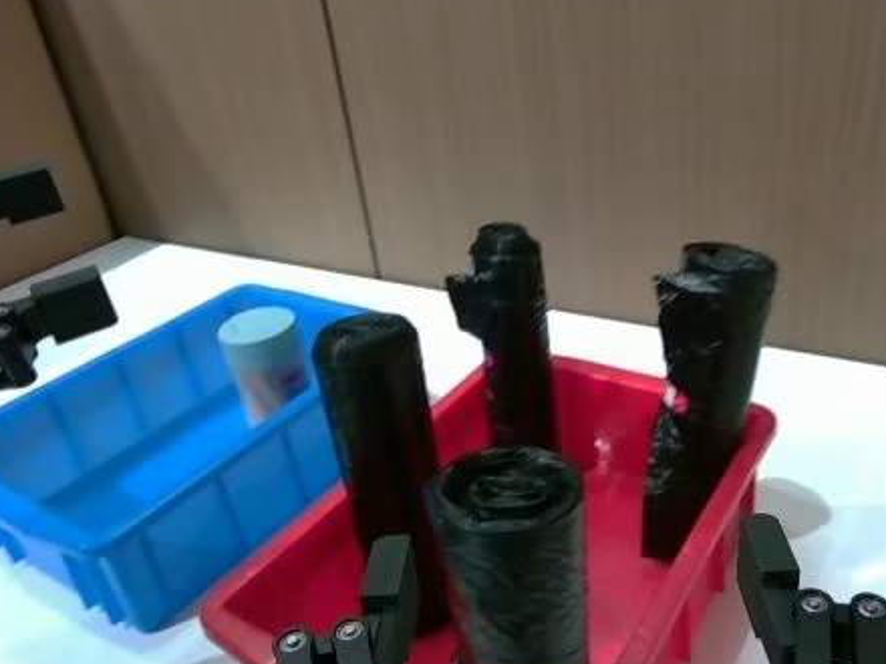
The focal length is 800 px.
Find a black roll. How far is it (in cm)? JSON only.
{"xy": [506, 502], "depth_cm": 23.8}
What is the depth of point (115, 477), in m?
0.52
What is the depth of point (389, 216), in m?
0.73
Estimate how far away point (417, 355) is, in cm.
33.9
